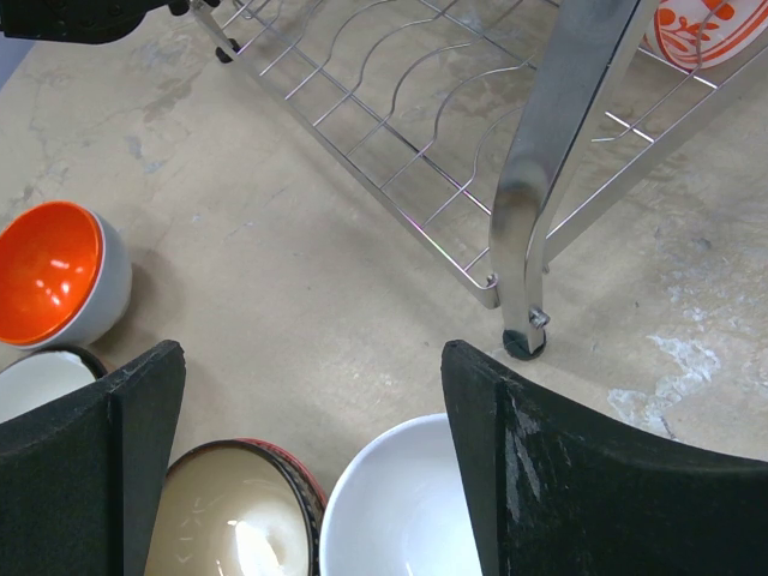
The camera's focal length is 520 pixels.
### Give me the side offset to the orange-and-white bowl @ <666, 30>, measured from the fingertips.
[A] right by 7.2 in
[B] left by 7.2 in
[A] right by 7.2 in

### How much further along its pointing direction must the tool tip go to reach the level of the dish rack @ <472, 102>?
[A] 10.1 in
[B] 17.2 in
[A] 10.1 in

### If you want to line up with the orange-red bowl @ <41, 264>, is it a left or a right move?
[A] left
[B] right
[A] left

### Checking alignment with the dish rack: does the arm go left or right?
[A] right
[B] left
[A] right

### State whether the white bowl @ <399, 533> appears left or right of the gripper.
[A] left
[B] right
[B] right

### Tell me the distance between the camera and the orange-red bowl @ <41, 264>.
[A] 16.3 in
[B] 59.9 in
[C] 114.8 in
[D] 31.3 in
[A] 16.3 in

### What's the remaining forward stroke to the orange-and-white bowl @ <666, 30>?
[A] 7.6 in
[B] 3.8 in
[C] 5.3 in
[A] 7.6 in

